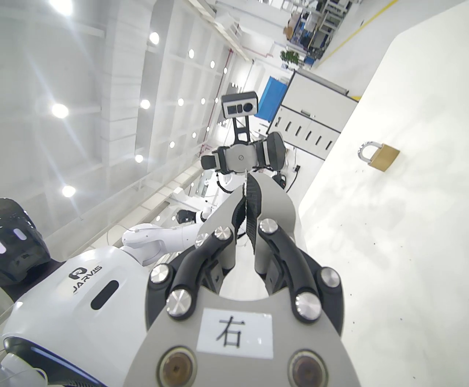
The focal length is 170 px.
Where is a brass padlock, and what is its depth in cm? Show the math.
Position in the image: (385, 155)
Opposite edges: (371, 166), (382, 143)
Size in pixels = sqrt((382 - 371)**2 + (166 - 143)**2) = 25 px
Physical size ~ 4.3 cm
Distance = focal length * physical size / size in pixels = 170 * 4.3 / 25 = 29.2 cm
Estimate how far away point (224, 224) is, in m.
0.098
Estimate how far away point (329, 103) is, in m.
2.058
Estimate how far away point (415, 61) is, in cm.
31.7
